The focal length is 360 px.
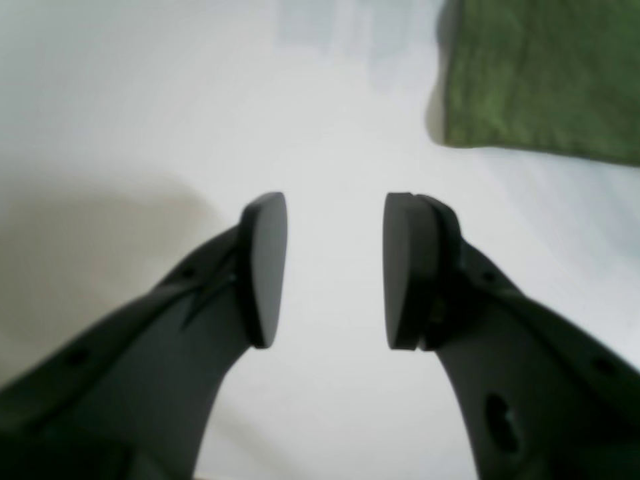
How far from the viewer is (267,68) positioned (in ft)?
0.65

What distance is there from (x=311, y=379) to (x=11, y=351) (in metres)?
0.15

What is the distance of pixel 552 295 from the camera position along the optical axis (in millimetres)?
168

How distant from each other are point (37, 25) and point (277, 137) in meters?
0.15

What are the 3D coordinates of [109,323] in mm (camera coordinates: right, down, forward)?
(-38, 15, 68)

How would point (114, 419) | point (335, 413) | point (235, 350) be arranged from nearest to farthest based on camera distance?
point (114, 419) < point (235, 350) < point (335, 413)

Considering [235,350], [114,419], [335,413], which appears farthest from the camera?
[335,413]

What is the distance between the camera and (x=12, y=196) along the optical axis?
0.20m

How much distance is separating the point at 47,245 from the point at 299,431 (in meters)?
0.16

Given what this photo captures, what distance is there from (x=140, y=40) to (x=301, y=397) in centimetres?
20.8

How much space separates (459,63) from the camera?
0.611 feet

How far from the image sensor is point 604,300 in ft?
0.55

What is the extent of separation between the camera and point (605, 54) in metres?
0.18

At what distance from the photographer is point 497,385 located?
70 millimetres

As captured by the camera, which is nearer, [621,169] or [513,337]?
[513,337]

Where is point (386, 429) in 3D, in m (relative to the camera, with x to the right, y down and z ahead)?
(0.031, 0.089, 0.167)

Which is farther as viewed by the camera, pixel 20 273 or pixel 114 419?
pixel 20 273

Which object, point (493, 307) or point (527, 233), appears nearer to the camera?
point (493, 307)

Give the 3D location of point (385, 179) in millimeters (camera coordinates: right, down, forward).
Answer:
(34, -31, 185)

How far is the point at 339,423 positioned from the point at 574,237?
14.6cm

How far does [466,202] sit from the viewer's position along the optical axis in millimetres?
179

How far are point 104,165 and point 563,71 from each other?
9.73 inches

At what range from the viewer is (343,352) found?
174 mm
